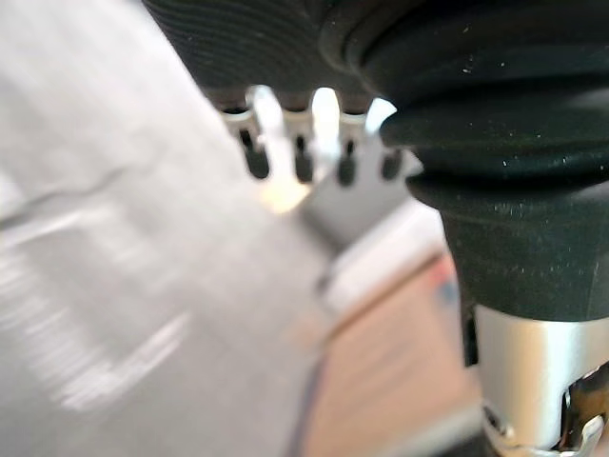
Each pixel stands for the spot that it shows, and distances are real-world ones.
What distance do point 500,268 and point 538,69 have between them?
0.049 metres

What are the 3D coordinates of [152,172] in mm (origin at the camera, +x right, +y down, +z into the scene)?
(-496, -204, 893)

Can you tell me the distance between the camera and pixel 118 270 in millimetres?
625

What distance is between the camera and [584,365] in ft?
0.337

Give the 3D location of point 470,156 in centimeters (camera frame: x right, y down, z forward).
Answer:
(3.3, -1.7, 6.0)

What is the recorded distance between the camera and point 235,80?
92mm

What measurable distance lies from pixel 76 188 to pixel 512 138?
2.747 ft

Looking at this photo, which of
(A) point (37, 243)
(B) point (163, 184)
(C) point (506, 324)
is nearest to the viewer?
(C) point (506, 324)

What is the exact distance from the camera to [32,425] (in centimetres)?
39.6

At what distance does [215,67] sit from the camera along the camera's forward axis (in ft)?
0.281

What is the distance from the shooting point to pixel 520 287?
0.264 ft

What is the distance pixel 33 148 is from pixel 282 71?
854 mm

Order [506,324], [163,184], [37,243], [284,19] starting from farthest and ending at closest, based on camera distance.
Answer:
[163,184] → [37,243] → [506,324] → [284,19]

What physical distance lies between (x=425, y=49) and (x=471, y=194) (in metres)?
0.030

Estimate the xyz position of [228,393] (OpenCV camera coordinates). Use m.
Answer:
(-0.183, 0.339, 0.632)

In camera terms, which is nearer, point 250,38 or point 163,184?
point 250,38

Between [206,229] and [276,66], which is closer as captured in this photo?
[276,66]

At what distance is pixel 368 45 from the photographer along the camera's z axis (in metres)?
0.063

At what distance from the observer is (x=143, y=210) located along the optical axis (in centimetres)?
77.8

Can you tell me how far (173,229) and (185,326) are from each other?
0.952 ft

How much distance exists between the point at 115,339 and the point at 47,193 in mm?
346

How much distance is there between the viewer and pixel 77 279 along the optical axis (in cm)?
56.0

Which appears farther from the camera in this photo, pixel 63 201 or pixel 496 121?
pixel 63 201
